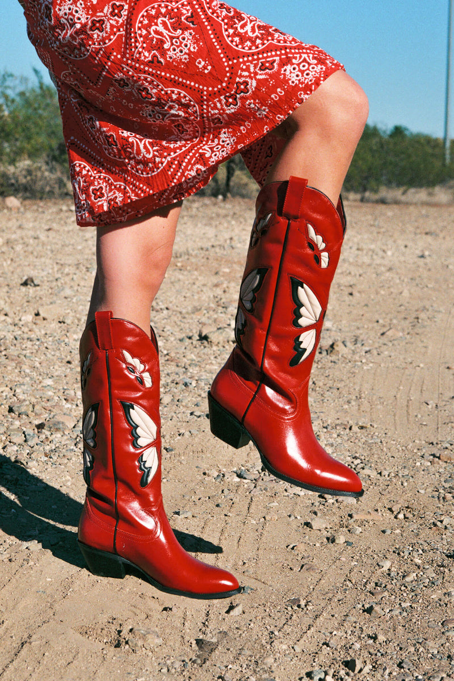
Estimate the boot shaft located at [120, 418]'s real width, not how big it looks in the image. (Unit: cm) roughly 12.8 cm
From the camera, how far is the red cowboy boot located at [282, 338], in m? 1.647 m, roughly.
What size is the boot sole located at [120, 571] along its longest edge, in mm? I'd put the boot sole located at [120, 571] at 275 mm.
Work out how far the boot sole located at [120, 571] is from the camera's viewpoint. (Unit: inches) Its depth is about 67.8 in.
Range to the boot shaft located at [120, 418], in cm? I'd say 164.2 cm.
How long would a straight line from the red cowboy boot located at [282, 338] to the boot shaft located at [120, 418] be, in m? Roughly 0.304 m.
